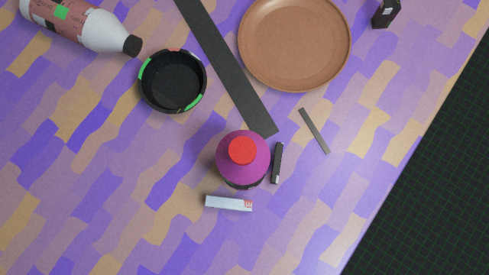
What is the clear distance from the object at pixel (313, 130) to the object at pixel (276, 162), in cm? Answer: 4.4
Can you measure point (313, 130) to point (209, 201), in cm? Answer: 17.4
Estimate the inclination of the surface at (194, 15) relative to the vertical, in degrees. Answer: 90
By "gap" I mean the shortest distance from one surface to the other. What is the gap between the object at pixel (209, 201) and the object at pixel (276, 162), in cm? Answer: 3.4
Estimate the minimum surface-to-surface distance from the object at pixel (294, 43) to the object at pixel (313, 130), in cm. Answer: 2.0
